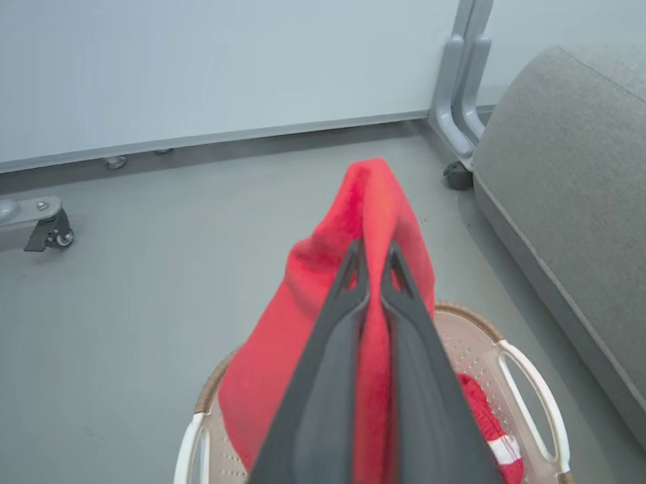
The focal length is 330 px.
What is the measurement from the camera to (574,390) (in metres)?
0.420

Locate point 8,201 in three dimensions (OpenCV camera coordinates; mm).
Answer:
(-472, -61, 531)

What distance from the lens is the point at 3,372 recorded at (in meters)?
0.468

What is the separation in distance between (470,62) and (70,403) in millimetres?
864

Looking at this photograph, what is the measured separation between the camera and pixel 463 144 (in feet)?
2.113

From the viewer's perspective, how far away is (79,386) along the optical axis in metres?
0.456

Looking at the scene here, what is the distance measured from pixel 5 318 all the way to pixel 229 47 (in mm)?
525

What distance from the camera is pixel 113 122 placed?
0.585 m

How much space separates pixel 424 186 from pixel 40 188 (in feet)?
2.452

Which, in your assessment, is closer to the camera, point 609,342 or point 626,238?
point 626,238

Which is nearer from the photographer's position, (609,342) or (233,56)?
(609,342)

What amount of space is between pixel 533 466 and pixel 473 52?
2.257 feet

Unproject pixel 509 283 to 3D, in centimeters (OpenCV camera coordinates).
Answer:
(31.6, 7.1, 52.5)

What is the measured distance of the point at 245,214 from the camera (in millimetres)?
629

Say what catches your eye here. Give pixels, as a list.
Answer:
- clothing (282,349)

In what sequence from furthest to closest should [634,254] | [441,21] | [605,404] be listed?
[441,21] → [605,404] → [634,254]

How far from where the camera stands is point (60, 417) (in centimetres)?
43.5

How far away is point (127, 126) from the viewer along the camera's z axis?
1.958ft
